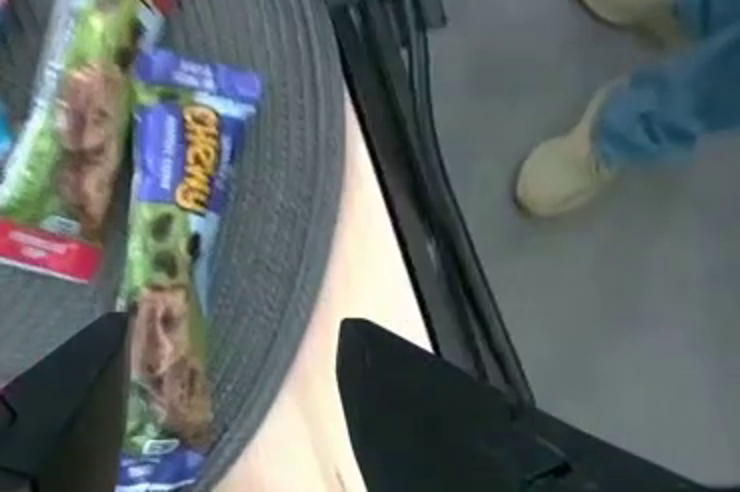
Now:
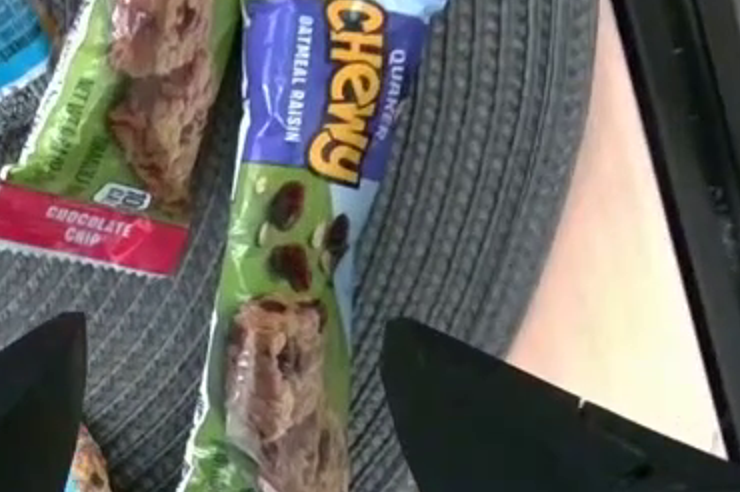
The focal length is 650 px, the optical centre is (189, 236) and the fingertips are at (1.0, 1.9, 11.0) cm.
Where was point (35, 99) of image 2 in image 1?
[0, 163]
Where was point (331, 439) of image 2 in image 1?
[196, 375]
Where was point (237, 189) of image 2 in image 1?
[132, 217]
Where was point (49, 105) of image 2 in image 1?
[14, 166]
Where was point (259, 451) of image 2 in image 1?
[149, 382]
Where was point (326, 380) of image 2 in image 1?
[191, 335]
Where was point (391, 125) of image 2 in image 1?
[225, 179]
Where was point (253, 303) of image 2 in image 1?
[143, 287]
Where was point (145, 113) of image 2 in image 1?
[75, 172]
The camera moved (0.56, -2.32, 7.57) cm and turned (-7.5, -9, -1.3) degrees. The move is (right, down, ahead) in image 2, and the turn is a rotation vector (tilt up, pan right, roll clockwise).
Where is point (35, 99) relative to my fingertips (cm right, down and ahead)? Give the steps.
In image 1: (0, 163)
Lens distortion: small
Corrected for the turn = (0, 163) rotated by (7.5, 9, 1.3) degrees = (106, 76)
Shift in x = 106 - 35 = 71 px
Pixels from centre = 106 - 189 = -83 px
Depth = (focal length * move right - pixels from centre * move ahead) / shift = (650 * 0.56 - (-83) * 7.57) / 71 = (364 - (-628.31)) / 71 = 992.31 / 71 = 14.0 cm
Right of the camera = (x - centre x) * depth / focal length = (35 - 189) * 14.0 / 650 = -3.3 cm
Down from the camera = (y - centre y) * depth / focal length = (99 - 236) * 14.0 / 650 = -3.0 cm
Offset = (right, down, depth) - fingertips = (-3.3, -3.0, 14.0) - (1.0, 1.9, 11.0) = (-4.3, -4.9, 3.0) cm
Between the fingers? no
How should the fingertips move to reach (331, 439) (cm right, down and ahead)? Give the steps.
In image 1: (196, 375)
Lens distortion: small
Corrected for the turn = (196, 375) rotated by (7.5, 9, 1.3) degrees = (296, 290)
Shift in y = 290 - 439 = -149 px
Pixels from centre = 290 - 236 = 54 px
Depth = (focal length * move down - pixels from centre * move ahead) / shift = (650 * (-2.32) - 54 * 7.57) / (-149) = (-1508 - 408.78) / (-149) = -1916.78 / (-149) = 12.9 cm
Right of the camera = (x - centre x) * depth / focal length = (331 - 189) * 12.9 / 650 = 2.8 cm
Down from the camera = (y - centre y) * depth / focal length = (439 - 236) * 12.9 / 650 = 4.0 cm
Offset = (right, down, depth) - fingertips = (2.8, 4.0, 12.9) - (1.0, 1.9, 11.0) = (1.8, 2.1, 1.9) cm
Between the fingers? no
